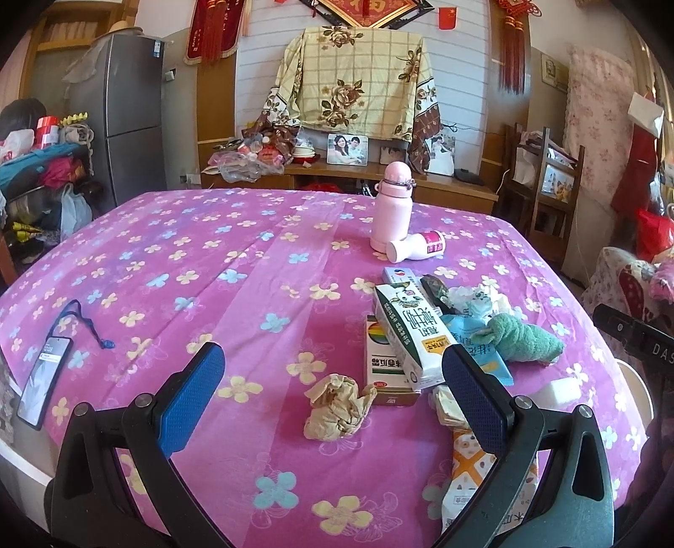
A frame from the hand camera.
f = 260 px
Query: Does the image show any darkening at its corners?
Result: Yes, the corners of the image are dark, as is common with a wide-angle lens.
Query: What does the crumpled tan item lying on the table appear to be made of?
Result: It appears to be made of crumpled paper.
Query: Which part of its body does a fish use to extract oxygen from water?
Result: A fish uses its gills to extract oxygen from water.
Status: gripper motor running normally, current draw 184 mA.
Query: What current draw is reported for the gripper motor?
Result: It is 184 mA.
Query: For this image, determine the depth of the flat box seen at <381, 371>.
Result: Looks like 9.0 in.
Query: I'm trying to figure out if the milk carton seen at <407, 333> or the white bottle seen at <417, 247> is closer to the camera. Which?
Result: Looks like the milk carton.
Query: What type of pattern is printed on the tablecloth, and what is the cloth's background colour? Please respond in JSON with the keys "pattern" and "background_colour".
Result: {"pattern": "floral", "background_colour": "pinkish purple"}
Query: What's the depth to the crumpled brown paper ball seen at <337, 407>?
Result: 7.3 in.
